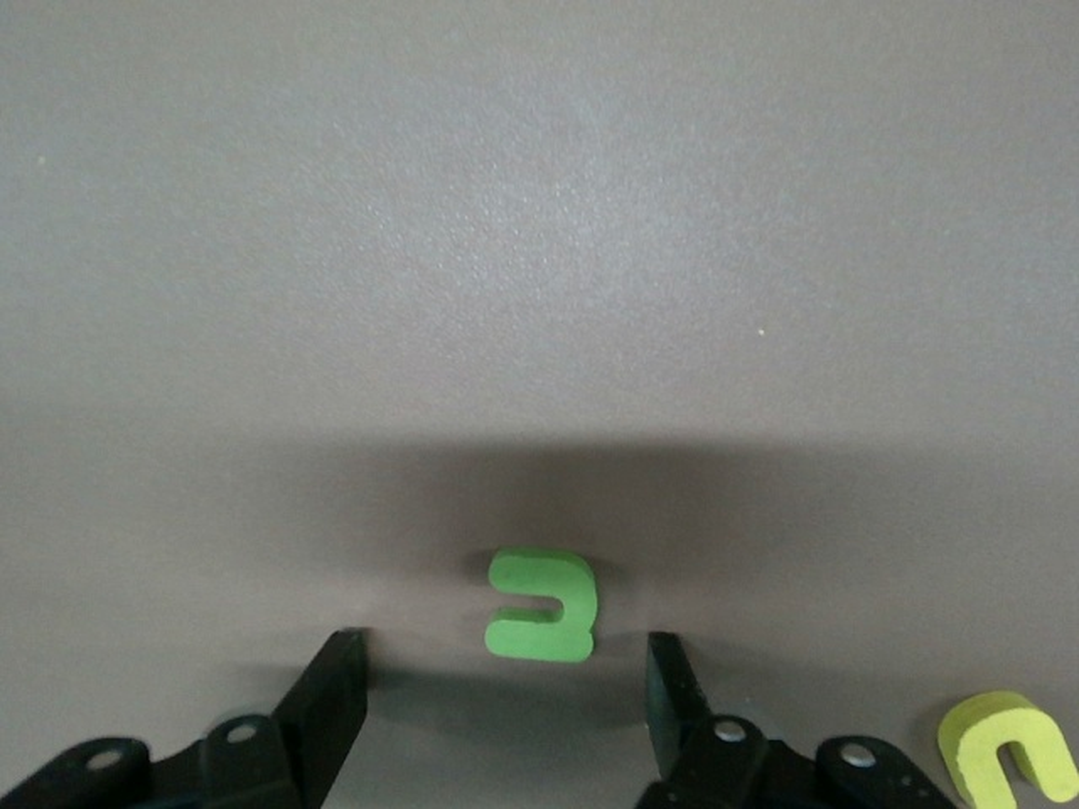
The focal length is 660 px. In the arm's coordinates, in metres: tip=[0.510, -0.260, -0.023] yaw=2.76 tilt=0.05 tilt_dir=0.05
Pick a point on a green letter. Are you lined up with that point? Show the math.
Green letter: at (577, 605)
Where the gripper would land: (504, 658)
Offset right in the picture ≈ 0.019 m
Offset up in the picture ≈ 0.020 m
Picture right, in the arm's axes = (cos(yaw), sin(yaw)) = (cos(2.76), sin(2.76)) = (-0.928, 0.372)
Picture up, in the arm's axes = (-sin(yaw), cos(yaw)) = (-0.372, -0.928)
Move = offset right × picture right + offset up × picture up = 0.019 × (-0.928, 0.372) + 0.020 × (-0.372, -0.928) = (-0.025, -0.011) m
New position = tip + move = (0.510, -0.260) + (-0.025, -0.011) = (0.485, -0.271) m
Length of the move = √((-0.025)² + (-0.011)²) = 0.027 m
Lined up (within 0.02 m)? 0.027 ≥ 0.02, so no
